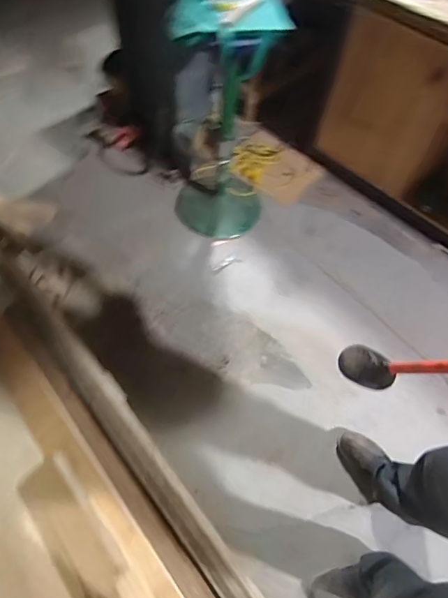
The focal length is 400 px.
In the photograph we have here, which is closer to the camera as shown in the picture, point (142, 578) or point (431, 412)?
point (142, 578)

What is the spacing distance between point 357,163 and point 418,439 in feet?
4.031

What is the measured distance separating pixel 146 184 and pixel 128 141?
305 mm

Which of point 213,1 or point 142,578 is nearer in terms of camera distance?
point 142,578

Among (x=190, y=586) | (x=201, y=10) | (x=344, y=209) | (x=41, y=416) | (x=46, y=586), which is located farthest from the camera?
(x=344, y=209)

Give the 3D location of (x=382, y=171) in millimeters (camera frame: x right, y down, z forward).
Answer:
(706, -578, 1912)

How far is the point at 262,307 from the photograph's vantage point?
5.375 ft

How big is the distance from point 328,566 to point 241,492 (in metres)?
0.309

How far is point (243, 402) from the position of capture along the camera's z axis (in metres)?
1.404

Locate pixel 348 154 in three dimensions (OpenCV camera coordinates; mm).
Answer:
(561, -663, 1925)

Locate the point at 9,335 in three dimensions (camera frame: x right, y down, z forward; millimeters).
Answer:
(-561, 97, 995)

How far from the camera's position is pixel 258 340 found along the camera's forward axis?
5.109 feet

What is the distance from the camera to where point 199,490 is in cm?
123.3

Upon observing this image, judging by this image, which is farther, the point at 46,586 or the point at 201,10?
the point at 201,10

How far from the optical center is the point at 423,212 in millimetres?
1881

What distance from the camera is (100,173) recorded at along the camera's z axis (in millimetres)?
1957

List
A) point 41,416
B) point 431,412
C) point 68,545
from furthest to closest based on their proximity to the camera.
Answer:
1. point 431,412
2. point 41,416
3. point 68,545

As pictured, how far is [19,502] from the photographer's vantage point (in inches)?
28.68

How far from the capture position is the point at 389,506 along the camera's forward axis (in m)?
1.209

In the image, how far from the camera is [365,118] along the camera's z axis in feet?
5.781

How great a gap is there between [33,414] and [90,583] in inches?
16.92

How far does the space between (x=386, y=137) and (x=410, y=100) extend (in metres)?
0.190

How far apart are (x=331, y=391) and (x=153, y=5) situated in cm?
165.0
